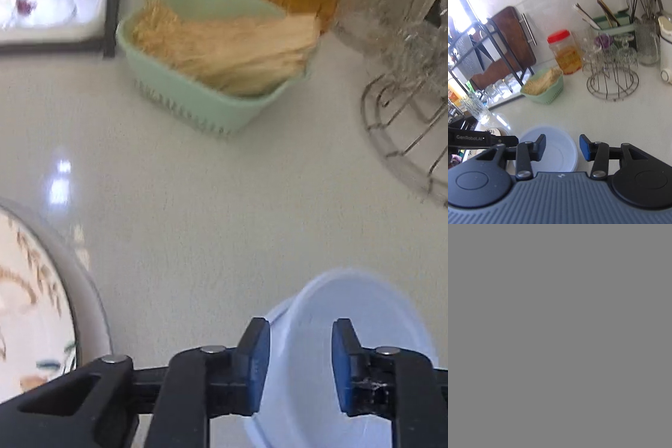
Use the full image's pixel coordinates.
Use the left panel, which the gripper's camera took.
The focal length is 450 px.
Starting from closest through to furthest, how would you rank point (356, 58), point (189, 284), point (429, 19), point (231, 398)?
point (231, 398) → point (189, 284) → point (429, 19) → point (356, 58)

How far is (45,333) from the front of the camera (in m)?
0.218

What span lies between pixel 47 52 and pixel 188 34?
0.457 feet

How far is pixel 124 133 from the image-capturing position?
0.338 metres

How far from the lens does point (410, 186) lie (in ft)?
1.221

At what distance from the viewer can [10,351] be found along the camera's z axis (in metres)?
0.214

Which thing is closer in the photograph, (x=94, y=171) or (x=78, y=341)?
(x=78, y=341)

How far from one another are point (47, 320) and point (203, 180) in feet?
0.520

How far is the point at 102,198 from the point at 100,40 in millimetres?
158

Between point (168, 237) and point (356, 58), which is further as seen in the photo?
point (356, 58)

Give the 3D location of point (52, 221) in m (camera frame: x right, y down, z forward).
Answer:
(-0.117, -0.002, 0.289)

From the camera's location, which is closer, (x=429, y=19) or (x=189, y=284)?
(x=189, y=284)

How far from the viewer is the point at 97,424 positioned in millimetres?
72

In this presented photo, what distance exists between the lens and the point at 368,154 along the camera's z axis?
37.9cm

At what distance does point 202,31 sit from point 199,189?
12.2 centimetres

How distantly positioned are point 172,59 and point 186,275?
15.8 centimetres

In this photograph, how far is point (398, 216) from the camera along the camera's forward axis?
1.155 ft

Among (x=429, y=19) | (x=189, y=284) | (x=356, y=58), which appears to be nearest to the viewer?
(x=189, y=284)

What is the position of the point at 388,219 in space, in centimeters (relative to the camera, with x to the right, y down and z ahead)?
(13.2, -0.4, 34.7)

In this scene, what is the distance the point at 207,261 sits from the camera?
299 mm

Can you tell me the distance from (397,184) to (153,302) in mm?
231

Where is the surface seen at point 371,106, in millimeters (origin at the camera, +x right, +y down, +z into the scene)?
(142, -117, 413)

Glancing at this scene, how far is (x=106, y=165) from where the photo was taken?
320 millimetres
